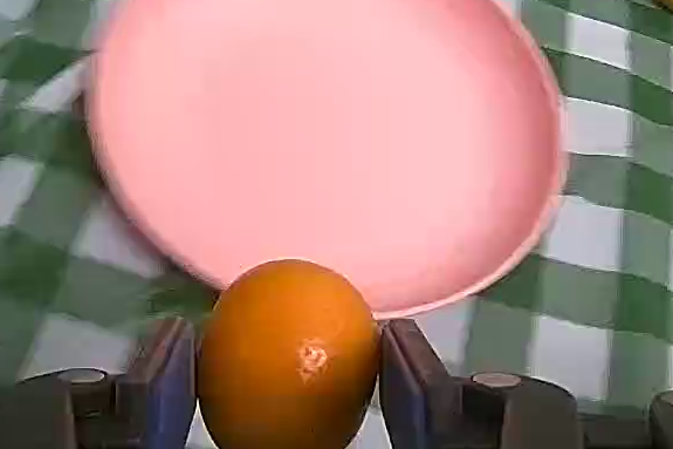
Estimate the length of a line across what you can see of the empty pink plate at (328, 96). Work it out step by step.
Real span ≈ 19.9 cm
Edges: (88, 70), (568, 162)
Span in the image = √((568 - 88)² + (162 - 70)²) = 489 px
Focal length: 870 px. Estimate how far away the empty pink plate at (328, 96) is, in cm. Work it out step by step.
Distance = focal length × real span / span in the image = 870 × 19.9 / 489 = 35.4 cm
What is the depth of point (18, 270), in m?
0.31
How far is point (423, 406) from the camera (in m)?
0.11
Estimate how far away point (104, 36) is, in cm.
34.9
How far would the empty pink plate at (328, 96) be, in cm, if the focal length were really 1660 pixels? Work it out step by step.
Distance = focal length × real span / span in the image = 1660 × 19.9 / 489 = 67.6 cm
